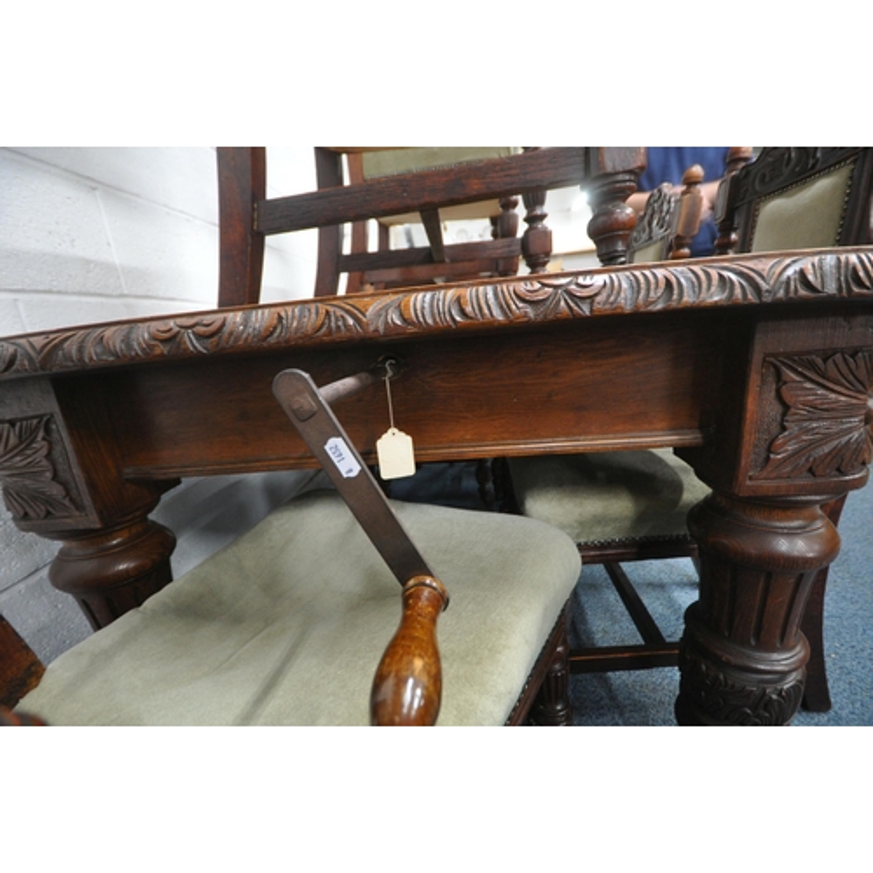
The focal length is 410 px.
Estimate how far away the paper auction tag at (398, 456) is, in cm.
36.6
